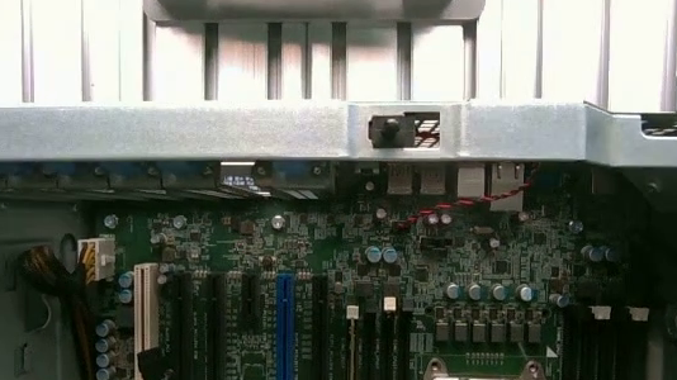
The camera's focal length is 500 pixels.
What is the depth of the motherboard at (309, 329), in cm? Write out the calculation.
Real size ≈ 29.9 cm
Edge pixels: (99, 327), (614, 334)
Apparent size = √((614 - 99)² + (334 - 327)²) = 515 px
Depth = focal length × real size / apparent size = 500 × 29.9 / 515 = 29.0 cm
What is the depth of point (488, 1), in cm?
29.9
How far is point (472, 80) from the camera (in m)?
0.301
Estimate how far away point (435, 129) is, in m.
0.141
